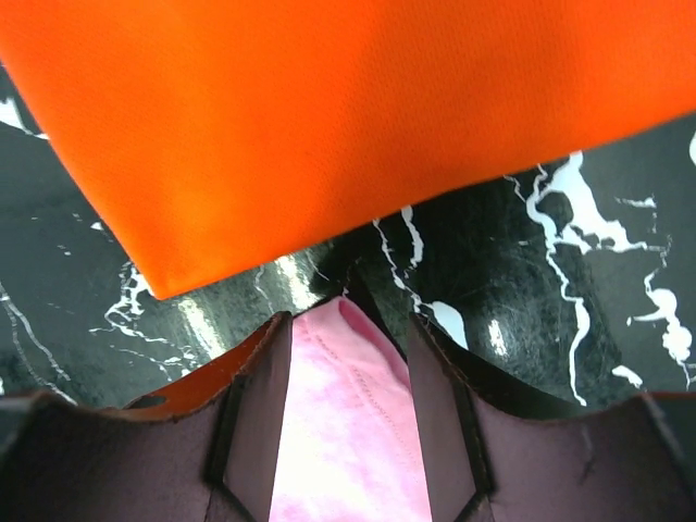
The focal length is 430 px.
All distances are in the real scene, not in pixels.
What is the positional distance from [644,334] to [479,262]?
0.204 ft

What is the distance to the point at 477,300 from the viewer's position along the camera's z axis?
15.3 centimetres

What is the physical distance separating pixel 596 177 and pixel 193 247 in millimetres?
135

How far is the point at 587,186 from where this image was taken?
0.436ft

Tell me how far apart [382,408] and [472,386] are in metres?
0.100

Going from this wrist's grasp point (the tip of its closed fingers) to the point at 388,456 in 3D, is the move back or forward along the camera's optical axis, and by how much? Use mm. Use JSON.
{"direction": "forward", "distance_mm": 34}

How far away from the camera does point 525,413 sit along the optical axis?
63mm

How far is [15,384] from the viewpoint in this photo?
21.8 centimetres

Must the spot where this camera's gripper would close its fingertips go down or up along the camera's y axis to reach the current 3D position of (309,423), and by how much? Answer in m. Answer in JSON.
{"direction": "down", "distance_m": 0.050}

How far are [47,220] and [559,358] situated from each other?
21.3 cm

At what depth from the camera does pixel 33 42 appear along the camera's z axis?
0.411 feet

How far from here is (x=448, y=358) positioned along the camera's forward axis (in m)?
0.100

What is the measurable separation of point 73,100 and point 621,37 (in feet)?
0.505

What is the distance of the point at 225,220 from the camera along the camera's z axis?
14.2cm

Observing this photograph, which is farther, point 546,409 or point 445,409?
point 445,409

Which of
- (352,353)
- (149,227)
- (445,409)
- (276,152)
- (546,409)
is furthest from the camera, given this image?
(352,353)

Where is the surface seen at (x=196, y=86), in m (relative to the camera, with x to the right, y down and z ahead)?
(-0.046, -0.052, 0.123)

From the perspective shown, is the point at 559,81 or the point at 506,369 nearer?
the point at 559,81

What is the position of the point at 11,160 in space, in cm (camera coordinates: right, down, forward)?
(-13.8, -4.3, 17.1)

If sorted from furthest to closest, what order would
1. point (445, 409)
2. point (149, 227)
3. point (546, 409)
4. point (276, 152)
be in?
1. point (149, 227)
2. point (276, 152)
3. point (445, 409)
4. point (546, 409)

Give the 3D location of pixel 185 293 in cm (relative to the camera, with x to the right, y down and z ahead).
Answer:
(-7.0, 1.1, 17.7)

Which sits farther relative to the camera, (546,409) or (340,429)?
(340,429)

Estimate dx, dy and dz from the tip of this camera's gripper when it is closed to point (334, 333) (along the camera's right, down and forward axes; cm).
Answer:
(-0.5, 0.7, 1.7)

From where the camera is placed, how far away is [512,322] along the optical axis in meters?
0.153

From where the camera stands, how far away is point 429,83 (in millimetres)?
111

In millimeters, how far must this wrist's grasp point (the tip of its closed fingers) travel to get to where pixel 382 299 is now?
18
